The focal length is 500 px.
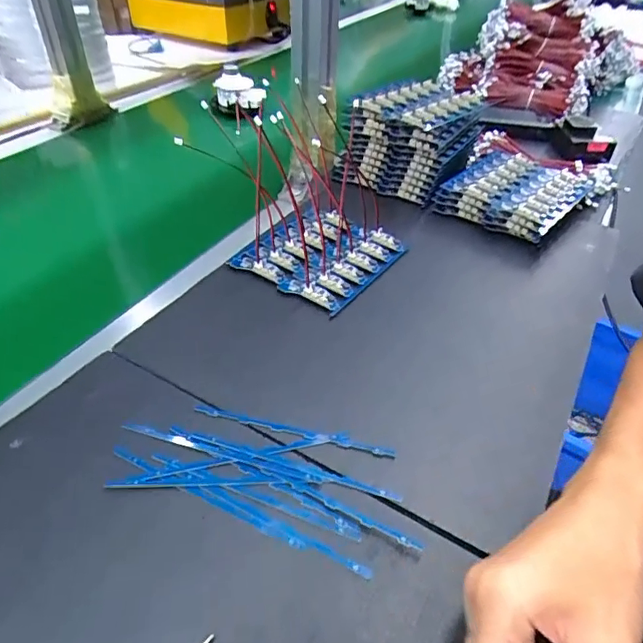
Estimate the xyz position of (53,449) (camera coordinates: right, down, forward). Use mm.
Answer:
(-199, 95, 374)

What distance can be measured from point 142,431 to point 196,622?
14.6 centimetres

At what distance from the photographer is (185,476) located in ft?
1.160

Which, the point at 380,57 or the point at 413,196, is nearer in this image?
the point at 413,196

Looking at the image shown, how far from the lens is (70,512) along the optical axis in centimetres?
34.4

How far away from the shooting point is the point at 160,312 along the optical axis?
0.483 m

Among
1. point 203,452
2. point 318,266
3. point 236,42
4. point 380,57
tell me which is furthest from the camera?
point 380,57

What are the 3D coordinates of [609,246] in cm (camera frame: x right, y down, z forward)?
(35.9, -9.4, 62.8)

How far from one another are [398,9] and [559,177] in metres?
0.972

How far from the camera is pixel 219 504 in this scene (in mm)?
342

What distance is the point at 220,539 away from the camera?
32.7cm

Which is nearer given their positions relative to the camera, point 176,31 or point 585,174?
point 585,174

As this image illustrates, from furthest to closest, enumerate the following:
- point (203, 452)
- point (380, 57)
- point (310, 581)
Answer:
point (380, 57) > point (203, 452) > point (310, 581)

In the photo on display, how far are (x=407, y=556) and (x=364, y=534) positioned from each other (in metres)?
0.030

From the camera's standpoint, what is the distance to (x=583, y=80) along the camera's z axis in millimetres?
902

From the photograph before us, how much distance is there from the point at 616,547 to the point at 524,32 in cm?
97.0

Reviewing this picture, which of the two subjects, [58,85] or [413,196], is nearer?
[413,196]

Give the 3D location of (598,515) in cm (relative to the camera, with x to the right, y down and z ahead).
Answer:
(14.0, 9.8, 25.5)

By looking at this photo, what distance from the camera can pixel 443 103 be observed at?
660mm

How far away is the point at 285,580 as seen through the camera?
30.3cm

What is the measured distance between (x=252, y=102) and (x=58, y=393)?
2.027ft

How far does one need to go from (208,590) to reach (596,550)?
215 mm

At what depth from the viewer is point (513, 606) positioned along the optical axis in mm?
232
